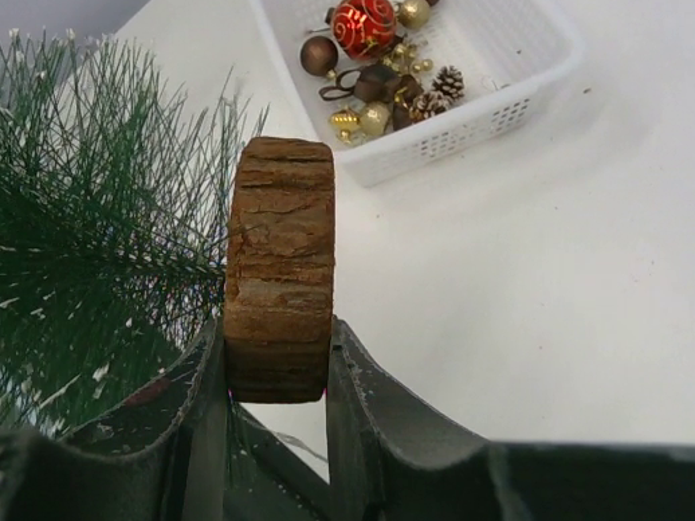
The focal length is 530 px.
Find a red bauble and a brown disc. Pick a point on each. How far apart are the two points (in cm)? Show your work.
Red bauble: pixel (362, 19), depth ≈ 59.8 cm
Brown disc: pixel (278, 301), depth ≈ 12.3 cm
Gap across the image ≈ 29.4 cm
Depth gap = 59.8 - 12.3 = 47.5 cm
Total distance = √(gap across the image² + depth gap²) = √(29.4² + 47.5²) = 55.9 cm
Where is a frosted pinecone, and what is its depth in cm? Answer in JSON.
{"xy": [448, 82], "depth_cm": 56.5}
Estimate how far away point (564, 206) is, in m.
0.504
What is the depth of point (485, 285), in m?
0.490
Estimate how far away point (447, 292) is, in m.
0.497
